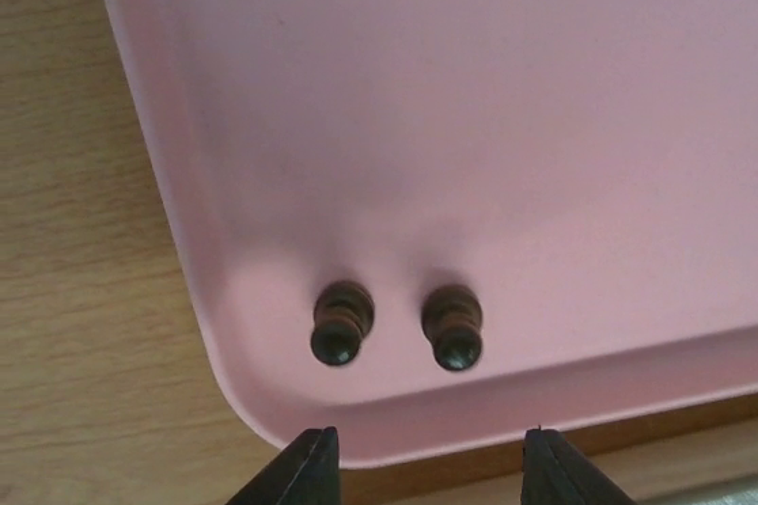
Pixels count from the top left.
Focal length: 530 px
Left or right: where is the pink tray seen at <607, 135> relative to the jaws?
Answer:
Right.
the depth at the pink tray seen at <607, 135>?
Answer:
13.0 centimeters.
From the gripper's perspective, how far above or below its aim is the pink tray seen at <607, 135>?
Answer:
Up by 4.7 centimeters.
